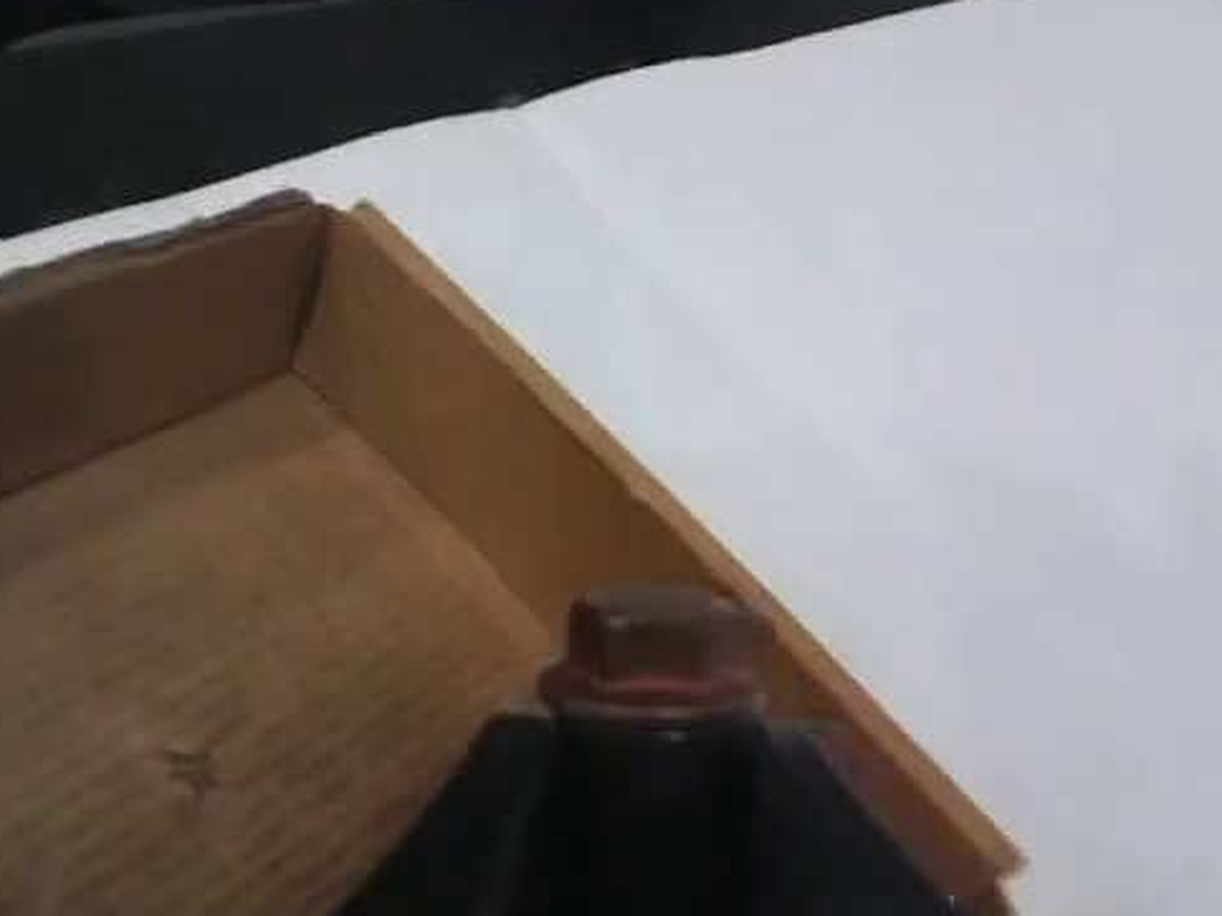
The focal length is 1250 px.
farther target (the cardboard box at (72, 403), the copper bolt at (659, 649)) - The cardboard box.
breadth of the copper bolt at (659, 649) - 1.9 cm.
